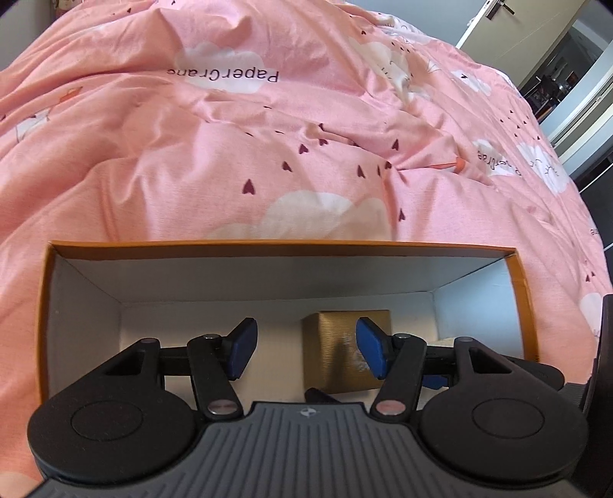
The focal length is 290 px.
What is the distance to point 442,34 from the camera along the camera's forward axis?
1.289 metres

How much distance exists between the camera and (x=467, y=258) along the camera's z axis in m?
0.180

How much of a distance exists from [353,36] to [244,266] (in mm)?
497

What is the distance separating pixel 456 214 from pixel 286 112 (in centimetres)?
23.6

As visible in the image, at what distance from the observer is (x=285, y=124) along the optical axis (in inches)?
11.65

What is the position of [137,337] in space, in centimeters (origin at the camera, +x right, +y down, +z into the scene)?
(-13.0, 6.2, 18.5)

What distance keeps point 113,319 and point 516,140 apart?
92.6cm

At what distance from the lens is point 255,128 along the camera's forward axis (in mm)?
280

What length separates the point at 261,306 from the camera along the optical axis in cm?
22.4

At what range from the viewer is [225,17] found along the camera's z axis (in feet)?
0.964

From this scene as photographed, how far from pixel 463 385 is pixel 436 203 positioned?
25.2 centimetres

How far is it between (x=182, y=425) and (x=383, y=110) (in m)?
0.425

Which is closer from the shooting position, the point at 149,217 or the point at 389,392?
the point at 389,392

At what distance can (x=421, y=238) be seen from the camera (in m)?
0.279

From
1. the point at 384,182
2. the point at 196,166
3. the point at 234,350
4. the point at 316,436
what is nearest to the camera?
the point at 316,436

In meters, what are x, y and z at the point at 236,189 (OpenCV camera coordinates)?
(-0.055, -0.052, 0.214)

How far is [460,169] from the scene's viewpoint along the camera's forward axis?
0.335 metres

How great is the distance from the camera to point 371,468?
0.042m

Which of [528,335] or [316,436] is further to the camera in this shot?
[528,335]

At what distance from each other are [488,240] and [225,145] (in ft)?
0.856

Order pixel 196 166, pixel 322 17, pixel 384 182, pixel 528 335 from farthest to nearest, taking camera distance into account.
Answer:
pixel 322 17
pixel 384 182
pixel 196 166
pixel 528 335

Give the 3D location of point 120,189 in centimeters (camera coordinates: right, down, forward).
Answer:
(-14.8, -5.3, 18.7)

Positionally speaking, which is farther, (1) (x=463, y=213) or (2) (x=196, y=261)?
(1) (x=463, y=213)
